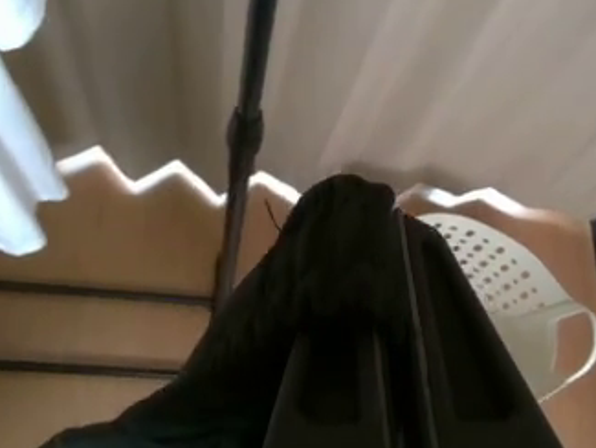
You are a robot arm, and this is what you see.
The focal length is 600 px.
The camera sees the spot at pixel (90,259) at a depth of 1.31 m.
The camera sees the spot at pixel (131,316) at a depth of 1.27 m.
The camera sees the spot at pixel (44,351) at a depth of 1.21 m.
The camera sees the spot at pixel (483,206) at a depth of 1.50 m.
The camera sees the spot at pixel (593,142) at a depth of 1.19 m.
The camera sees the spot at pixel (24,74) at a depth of 1.05 m.
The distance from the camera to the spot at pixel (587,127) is 1.15 m.
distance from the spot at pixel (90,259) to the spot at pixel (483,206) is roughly 0.94 m
